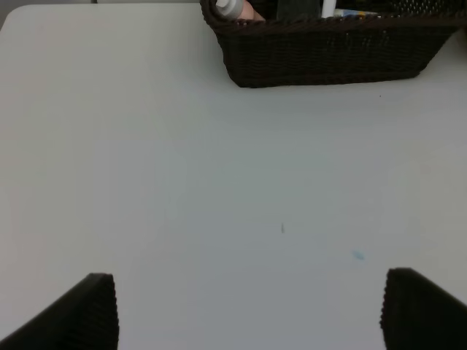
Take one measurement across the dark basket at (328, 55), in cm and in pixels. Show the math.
Actual span ≈ 22.9 cm
Opposite edges: (219, 44), (444, 44)
Apparent span = 444 - 219 = 225 px
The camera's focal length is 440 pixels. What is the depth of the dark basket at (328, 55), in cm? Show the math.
Distance = focal length × actual span / apparent span = 440 × 22.9 / 225 = 44.8 cm
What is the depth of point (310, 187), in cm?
45.3
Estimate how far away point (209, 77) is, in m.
0.552
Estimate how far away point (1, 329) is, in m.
0.362
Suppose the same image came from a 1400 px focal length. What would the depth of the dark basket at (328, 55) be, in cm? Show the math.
Distance = focal length × actual span / apparent span = 1400 × 22.9 / 225 = 142.5 cm
